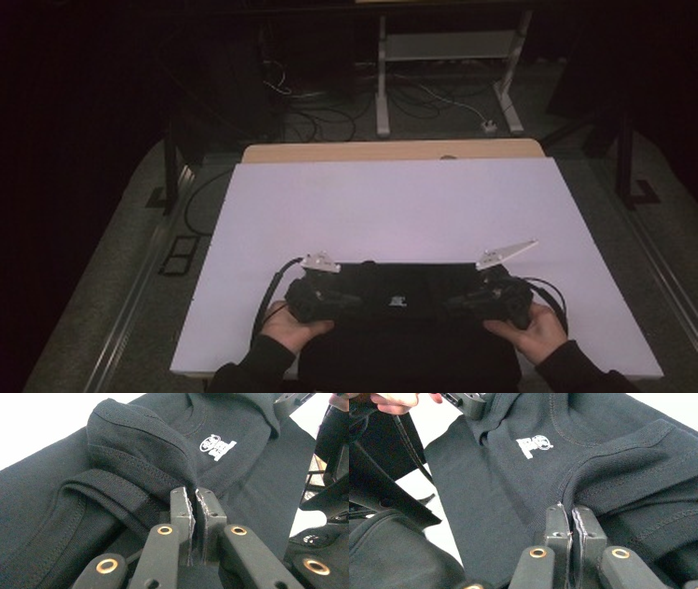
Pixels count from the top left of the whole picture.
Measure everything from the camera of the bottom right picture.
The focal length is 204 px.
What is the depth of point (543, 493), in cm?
13.9
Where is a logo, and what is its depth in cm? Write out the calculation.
Pixel: (533, 444)
Edges: (521, 450), (546, 437)
Apparent size = √((546 − 521)² + (450 − 437)²) = 28 px
Real size ≈ 2.3 cm
Distance = focal length × real size / apparent size = 204 × 2.3 / 28 = 16.8 cm
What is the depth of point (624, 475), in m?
0.111
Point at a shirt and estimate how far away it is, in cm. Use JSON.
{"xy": [629, 449], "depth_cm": 10.9}
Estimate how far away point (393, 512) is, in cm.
30.1
